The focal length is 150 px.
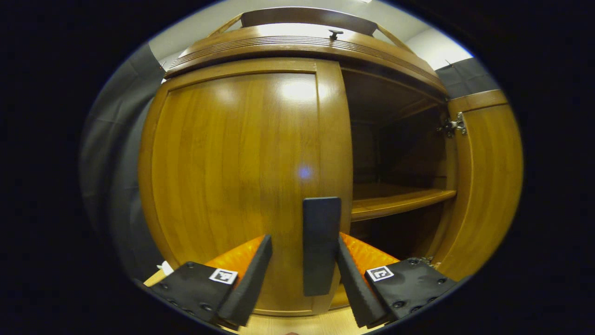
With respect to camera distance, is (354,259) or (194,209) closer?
(354,259)

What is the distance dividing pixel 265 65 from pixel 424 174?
1.418ft

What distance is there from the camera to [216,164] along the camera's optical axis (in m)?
0.140

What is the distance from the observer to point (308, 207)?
0.382ft

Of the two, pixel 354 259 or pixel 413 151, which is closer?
pixel 354 259

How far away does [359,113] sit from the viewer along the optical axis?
39.1cm

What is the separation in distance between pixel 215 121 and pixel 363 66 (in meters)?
0.227

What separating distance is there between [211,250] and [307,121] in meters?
0.208

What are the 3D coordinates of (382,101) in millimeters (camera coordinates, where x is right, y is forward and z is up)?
(196, 269, 179)

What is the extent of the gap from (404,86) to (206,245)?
1.362ft

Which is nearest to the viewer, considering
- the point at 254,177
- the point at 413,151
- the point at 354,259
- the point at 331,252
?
the point at 354,259

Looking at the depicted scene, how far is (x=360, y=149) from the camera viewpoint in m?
0.509

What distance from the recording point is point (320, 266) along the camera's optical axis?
11.6cm

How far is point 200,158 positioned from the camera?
0.452 ft

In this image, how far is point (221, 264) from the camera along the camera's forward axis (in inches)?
3.08

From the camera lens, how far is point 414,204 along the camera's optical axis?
17.0 centimetres

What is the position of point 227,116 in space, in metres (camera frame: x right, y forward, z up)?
(-0.076, 0.140, 0.066)

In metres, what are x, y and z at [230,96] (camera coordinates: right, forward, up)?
(-0.077, 0.140, 0.096)

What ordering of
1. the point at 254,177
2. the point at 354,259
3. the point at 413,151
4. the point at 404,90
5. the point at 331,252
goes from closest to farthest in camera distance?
1. the point at 354,259
2. the point at 331,252
3. the point at 254,177
4. the point at 404,90
5. the point at 413,151

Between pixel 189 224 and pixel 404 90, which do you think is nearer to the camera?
pixel 189 224

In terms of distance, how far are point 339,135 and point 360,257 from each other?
0.432 ft

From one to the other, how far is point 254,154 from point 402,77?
0.283m

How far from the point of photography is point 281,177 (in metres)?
0.145
